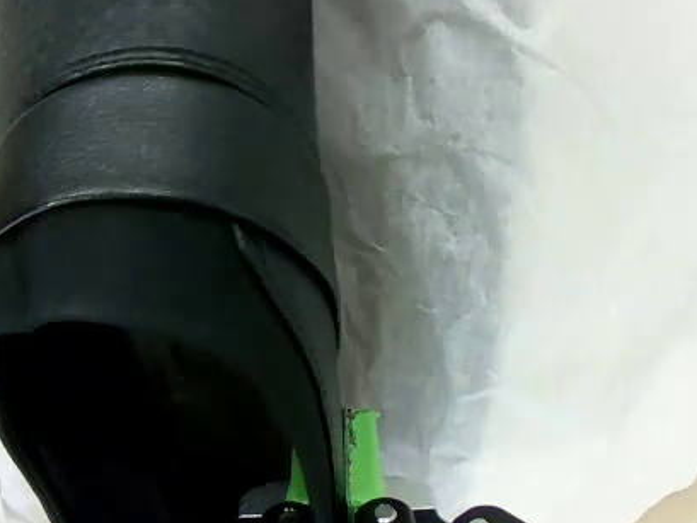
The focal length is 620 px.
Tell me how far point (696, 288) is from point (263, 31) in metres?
0.20

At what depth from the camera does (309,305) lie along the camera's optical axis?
9.9 cm

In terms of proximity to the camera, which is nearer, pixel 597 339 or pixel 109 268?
pixel 109 268

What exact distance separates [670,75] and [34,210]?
166 millimetres

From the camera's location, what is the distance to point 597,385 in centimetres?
19.9

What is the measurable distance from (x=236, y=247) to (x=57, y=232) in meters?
0.03

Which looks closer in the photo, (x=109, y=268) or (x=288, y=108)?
(x=109, y=268)

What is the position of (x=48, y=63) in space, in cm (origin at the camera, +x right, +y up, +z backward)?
(-5.1, 3.3, -9.3)

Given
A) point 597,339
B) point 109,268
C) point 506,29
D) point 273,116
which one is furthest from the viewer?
point 597,339

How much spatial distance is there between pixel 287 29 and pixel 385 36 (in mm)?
50

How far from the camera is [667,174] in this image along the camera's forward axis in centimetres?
17.6

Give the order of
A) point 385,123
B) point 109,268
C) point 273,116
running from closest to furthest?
point 109,268, point 273,116, point 385,123

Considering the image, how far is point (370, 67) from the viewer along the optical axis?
6.18 inches

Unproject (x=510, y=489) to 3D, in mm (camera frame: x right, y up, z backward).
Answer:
(52, -74, -187)

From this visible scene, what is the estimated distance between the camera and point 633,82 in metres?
0.15

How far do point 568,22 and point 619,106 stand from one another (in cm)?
3.2

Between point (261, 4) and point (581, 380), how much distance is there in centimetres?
15.2

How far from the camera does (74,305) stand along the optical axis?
0.253 feet

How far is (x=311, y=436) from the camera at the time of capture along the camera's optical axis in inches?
3.77

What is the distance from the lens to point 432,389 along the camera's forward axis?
0.558 feet

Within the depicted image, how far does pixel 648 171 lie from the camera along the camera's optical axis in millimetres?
171

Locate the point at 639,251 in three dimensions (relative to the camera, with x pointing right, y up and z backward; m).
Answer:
(0.093, 0.003, -0.183)

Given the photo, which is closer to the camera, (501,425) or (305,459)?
(305,459)
